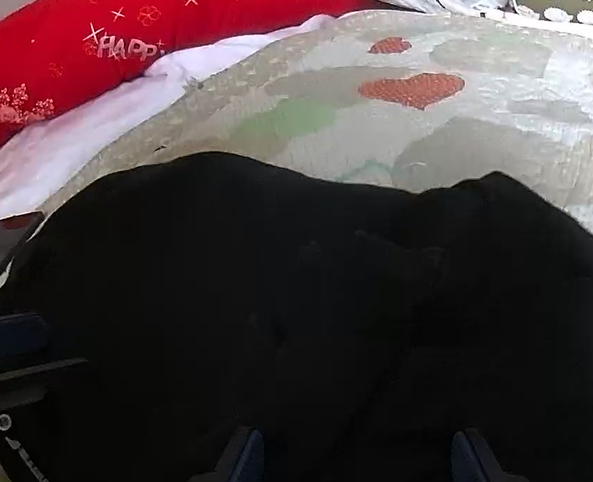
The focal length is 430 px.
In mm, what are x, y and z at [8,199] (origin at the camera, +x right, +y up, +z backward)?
(-356, 69, -449)

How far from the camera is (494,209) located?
175 millimetres

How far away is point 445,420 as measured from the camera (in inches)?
4.28

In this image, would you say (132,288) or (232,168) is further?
(232,168)

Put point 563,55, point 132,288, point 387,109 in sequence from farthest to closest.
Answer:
point 563,55 → point 387,109 → point 132,288

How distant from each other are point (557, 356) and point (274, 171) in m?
0.151

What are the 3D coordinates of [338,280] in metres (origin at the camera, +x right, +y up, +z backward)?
(0.015, -0.014, -0.156)

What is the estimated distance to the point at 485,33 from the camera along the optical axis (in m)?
0.449

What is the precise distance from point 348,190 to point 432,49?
321 mm

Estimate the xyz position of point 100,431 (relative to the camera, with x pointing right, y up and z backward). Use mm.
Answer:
(-80, -70, -147)

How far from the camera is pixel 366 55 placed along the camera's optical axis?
0.452m

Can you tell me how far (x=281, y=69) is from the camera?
48.0 cm

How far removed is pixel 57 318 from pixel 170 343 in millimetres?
74

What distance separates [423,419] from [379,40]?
476 millimetres

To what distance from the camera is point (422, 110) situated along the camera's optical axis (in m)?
0.318

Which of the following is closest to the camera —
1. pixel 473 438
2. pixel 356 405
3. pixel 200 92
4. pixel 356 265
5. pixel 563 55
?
pixel 473 438

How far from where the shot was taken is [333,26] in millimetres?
595

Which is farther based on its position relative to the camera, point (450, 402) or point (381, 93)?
point (381, 93)

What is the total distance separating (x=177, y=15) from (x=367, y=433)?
759 millimetres

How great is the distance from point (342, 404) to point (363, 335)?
2.5cm

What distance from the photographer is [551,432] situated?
94 mm

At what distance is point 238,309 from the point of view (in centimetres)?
16.5

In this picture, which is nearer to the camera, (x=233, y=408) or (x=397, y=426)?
(x=397, y=426)
